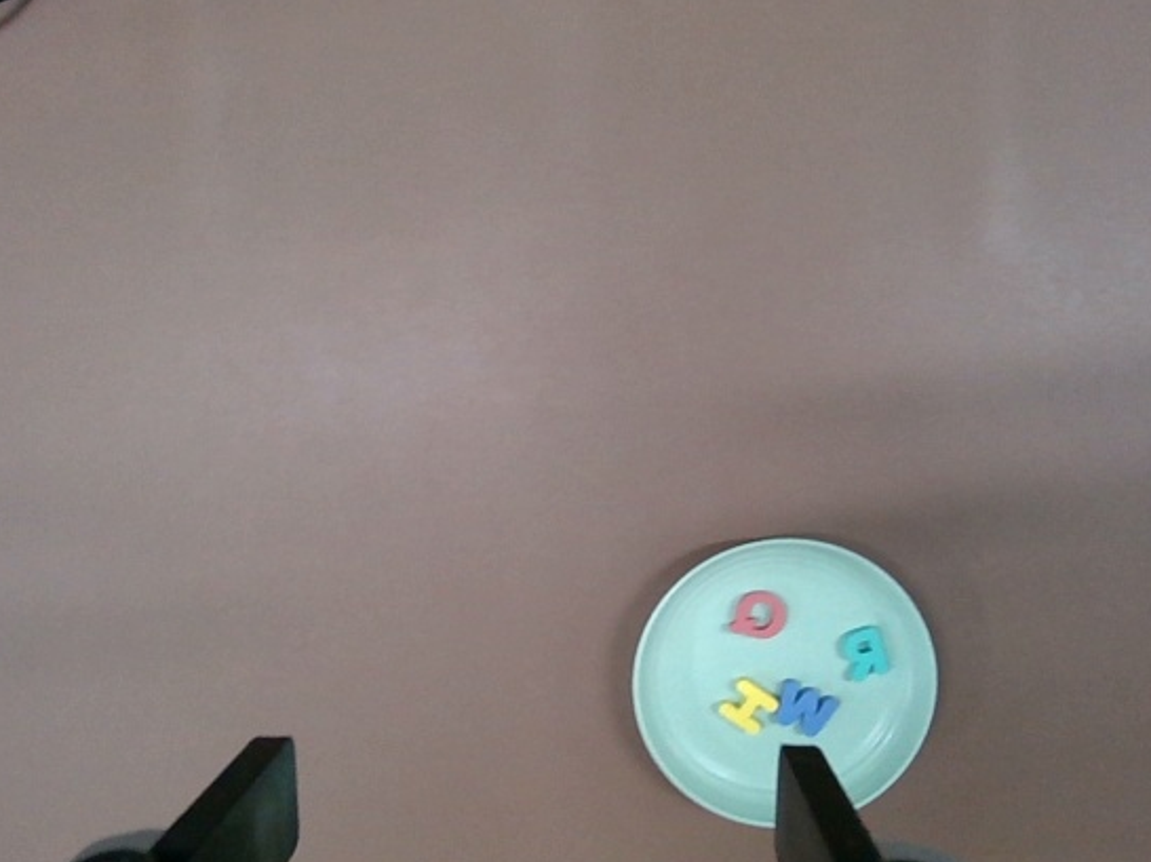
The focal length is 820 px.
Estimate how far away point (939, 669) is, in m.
0.561
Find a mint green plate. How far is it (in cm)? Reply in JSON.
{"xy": [852, 652], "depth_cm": 55.2}
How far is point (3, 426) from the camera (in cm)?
57.3
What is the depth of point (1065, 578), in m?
0.550
